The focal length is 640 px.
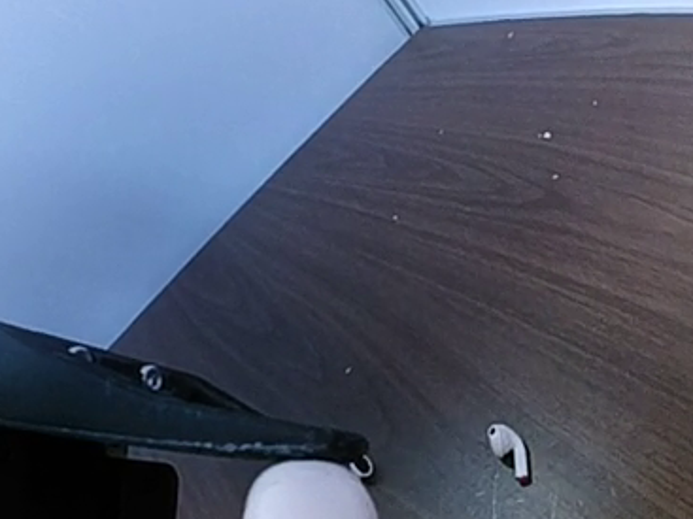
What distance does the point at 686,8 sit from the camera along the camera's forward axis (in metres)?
0.484

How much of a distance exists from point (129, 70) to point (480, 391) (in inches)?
22.47

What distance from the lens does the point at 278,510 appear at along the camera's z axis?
8.4 centimetres

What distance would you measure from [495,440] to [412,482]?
0.057 meters

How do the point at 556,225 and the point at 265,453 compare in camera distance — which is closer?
the point at 265,453

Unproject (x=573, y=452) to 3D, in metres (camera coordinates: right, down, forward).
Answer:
(0.112, 0.092, 0.290)

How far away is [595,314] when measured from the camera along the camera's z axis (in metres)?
0.339

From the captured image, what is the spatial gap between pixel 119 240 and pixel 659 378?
2.092 ft

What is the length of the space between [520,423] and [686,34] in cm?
35.5

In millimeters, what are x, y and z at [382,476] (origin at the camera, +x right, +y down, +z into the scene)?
(22, 123, 350)

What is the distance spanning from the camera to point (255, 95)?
31.17 inches

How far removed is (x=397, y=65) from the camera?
769mm

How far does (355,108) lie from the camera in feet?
2.455

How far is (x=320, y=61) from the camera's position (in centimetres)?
82.3

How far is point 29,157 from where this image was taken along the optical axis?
0.674m

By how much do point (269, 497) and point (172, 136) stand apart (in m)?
0.719

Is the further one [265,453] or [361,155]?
[361,155]

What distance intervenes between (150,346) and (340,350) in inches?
11.10

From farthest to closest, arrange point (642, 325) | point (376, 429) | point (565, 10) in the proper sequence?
point (565, 10) > point (376, 429) > point (642, 325)

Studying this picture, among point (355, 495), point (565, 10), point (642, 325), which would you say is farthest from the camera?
point (565, 10)

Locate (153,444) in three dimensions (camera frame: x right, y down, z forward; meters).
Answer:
(-0.032, 0.031, 0.102)

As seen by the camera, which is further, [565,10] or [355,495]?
[565,10]

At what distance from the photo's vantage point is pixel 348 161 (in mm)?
662
